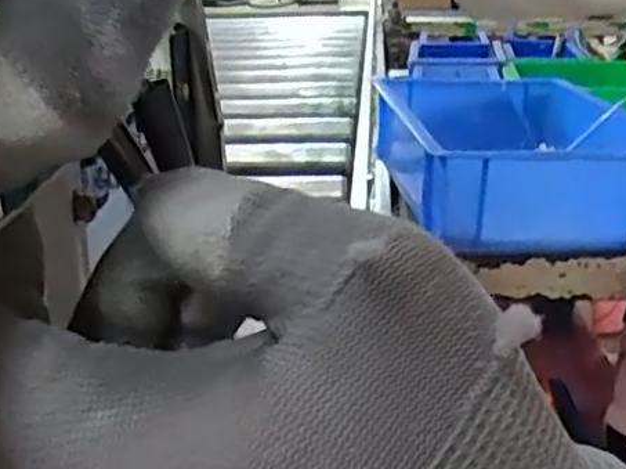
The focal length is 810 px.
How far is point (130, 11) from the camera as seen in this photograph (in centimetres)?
13.3

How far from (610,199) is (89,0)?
0.532m

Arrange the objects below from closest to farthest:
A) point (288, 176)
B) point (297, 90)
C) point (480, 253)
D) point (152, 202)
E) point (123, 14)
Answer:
1. point (123, 14)
2. point (152, 202)
3. point (480, 253)
4. point (288, 176)
5. point (297, 90)

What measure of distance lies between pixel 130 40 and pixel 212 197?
0.106ft

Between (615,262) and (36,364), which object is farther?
(615,262)

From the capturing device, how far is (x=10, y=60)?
133 millimetres

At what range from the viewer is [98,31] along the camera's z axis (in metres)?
0.133

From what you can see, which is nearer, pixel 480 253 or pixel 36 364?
pixel 36 364

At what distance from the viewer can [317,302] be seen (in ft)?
0.430

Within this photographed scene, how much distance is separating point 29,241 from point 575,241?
50.7 centimetres

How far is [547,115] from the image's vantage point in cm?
83.1

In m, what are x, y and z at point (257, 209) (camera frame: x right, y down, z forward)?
(-0.010, -0.004, 0.144)

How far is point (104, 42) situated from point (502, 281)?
0.532 meters

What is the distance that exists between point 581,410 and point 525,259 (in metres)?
0.457

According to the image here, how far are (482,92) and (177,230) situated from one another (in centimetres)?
73.4

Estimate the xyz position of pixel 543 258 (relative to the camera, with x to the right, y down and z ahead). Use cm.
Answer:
(17.8, 1.8, 61.6)

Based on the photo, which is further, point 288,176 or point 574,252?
point 288,176

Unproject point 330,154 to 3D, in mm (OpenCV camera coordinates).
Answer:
(23, -103, 1039)

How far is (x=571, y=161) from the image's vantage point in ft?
1.905

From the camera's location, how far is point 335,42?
2223mm

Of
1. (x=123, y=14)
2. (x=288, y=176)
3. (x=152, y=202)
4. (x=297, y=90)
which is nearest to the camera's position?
(x=123, y=14)

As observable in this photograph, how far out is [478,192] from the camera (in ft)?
1.916

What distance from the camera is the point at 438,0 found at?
2.361 meters
